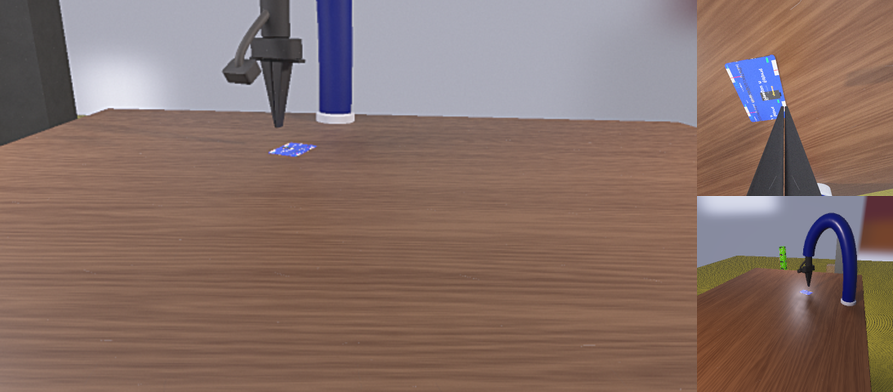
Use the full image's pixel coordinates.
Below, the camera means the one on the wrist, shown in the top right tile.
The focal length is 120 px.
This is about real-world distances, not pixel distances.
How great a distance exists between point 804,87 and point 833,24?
67mm

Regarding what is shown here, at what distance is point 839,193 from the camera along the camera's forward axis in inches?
13.14

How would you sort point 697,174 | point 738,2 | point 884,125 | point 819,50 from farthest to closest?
point 697,174 > point 884,125 > point 819,50 > point 738,2

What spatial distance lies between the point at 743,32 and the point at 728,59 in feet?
0.10

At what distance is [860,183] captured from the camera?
0.30m

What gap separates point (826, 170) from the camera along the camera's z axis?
26.2 cm

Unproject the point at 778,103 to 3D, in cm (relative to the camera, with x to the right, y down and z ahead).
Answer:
(-2.2, 0.6, 15.6)

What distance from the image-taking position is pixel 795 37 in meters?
0.12

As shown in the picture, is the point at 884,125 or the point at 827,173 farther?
the point at 827,173

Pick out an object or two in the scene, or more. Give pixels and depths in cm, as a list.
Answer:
- card [758, 86]: 14.2 cm

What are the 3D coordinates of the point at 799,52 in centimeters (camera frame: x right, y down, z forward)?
(0.4, -4.5, 12.4)

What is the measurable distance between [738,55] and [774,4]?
2.22 inches

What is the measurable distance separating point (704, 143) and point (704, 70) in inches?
5.39

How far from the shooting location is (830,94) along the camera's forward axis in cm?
15.5

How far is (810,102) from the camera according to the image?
160 mm

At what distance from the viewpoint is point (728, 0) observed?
0.10 meters

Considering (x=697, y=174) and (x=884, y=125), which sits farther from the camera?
(x=697, y=174)

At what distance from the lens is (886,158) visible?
0.24 metres
